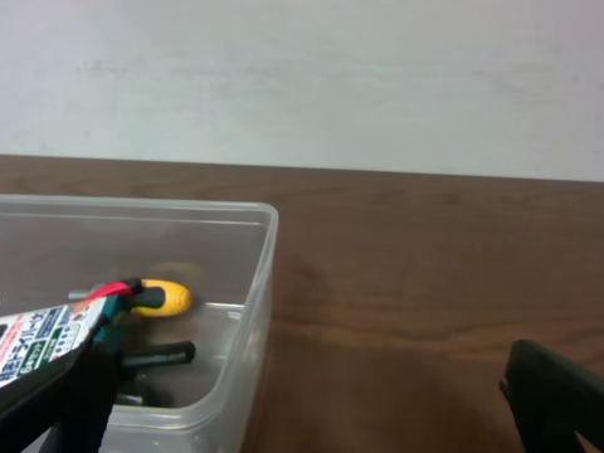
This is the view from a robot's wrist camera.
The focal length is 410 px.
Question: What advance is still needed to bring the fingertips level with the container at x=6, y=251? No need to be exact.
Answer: Looks like 0.24 m.

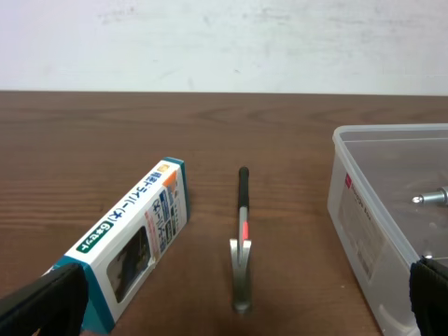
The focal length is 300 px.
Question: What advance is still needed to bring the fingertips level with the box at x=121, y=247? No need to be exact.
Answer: Looks like 0.10 m.

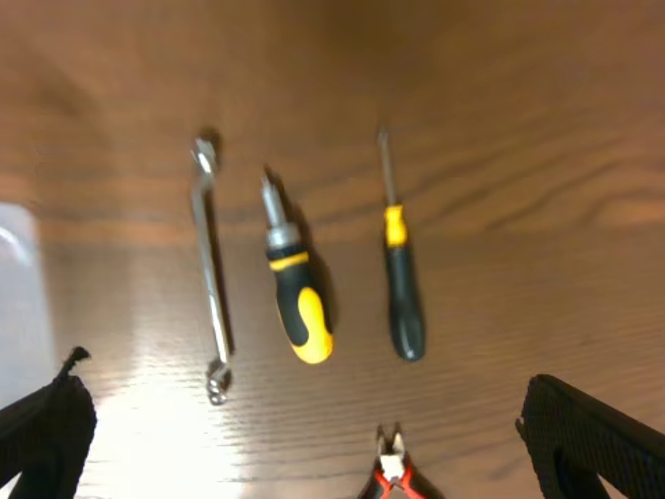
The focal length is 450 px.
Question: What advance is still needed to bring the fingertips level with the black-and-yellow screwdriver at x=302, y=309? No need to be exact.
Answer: Looks like 0.15 m.

